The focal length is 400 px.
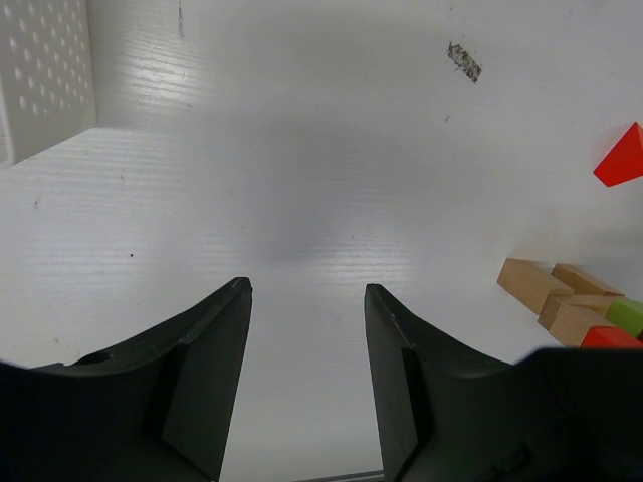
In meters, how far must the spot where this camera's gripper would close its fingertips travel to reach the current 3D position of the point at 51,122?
0.123

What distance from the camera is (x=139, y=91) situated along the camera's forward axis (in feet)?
0.715

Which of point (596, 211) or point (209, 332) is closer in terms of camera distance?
point (209, 332)

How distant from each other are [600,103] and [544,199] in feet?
0.258

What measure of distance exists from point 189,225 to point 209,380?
17.2 centimetres

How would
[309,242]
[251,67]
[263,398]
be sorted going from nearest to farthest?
[251,67] < [309,242] < [263,398]

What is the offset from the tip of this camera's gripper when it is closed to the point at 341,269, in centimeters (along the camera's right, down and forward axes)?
(2.1, 0.2, 14.6)

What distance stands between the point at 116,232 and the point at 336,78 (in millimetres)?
166

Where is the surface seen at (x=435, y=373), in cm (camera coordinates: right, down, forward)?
(1.8, 2.1, 6.3)

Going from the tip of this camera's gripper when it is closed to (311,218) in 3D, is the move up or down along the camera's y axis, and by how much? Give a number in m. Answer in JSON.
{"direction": "up", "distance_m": 0.035}

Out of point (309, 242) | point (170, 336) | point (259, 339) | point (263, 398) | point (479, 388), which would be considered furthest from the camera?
point (263, 398)

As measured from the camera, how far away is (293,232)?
0.901 ft

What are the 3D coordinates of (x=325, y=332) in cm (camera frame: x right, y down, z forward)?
(0.3, 7.1, 31.6)

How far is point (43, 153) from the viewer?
219 millimetres

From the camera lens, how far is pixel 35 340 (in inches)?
10.28

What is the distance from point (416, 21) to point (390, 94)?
4.4 cm

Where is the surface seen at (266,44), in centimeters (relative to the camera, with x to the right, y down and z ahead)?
(-3.1, -11.4, 22.4)

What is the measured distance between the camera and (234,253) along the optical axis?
0.887ft

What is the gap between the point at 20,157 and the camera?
0.439 ft

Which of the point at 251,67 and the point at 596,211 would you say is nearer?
the point at 251,67

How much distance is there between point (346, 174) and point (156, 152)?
0.120 meters

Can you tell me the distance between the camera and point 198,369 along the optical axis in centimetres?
9.1

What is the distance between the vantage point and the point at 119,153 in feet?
0.748

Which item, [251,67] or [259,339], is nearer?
[251,67]

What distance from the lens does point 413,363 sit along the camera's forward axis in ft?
0.245

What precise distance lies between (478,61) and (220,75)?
0.166 meters

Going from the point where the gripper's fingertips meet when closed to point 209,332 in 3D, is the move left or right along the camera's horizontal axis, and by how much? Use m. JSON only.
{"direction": "left", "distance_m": 0.022}
